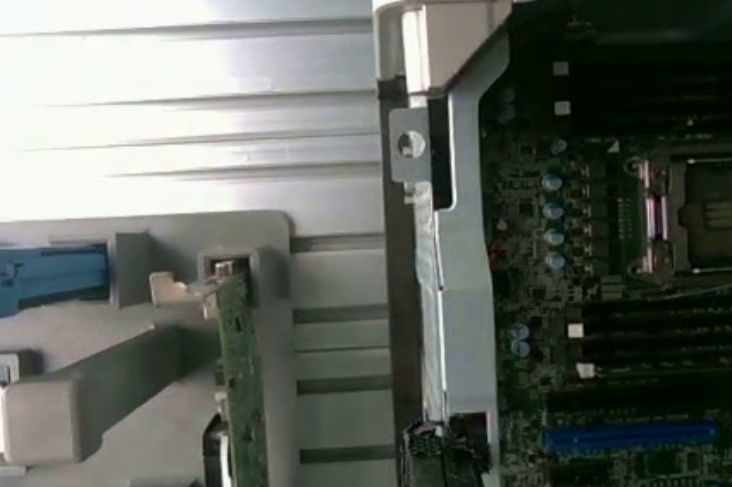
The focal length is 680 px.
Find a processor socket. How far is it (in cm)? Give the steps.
Location: (722, 200)
Endpoints: (712, 143), (717, 274)
Size in the image = sqrt((717 - 712)^2 + (274 - 143)^2) = 131 px
True size ≈ 7.0 cm
Depth = focal length * true size / size in the image = 680 * 7.0 / 131 = 36.3 cm
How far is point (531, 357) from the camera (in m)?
0.363
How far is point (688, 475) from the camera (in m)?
0.369
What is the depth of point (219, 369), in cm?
30.1
